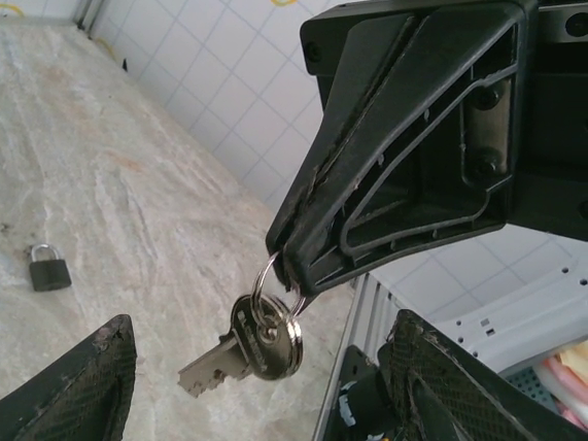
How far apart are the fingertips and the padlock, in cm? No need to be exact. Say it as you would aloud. Thirty-five centimetres
